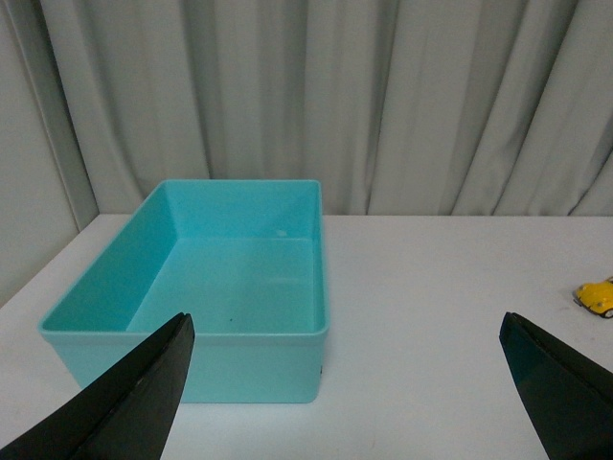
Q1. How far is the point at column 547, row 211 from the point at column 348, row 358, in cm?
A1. 47.7

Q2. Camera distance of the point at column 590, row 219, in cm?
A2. 71.6

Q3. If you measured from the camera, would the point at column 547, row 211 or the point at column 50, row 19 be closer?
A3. point at column 50, row 19

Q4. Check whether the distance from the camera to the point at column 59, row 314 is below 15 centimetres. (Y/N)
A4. N

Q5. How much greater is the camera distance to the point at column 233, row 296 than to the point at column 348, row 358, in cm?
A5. 7.5

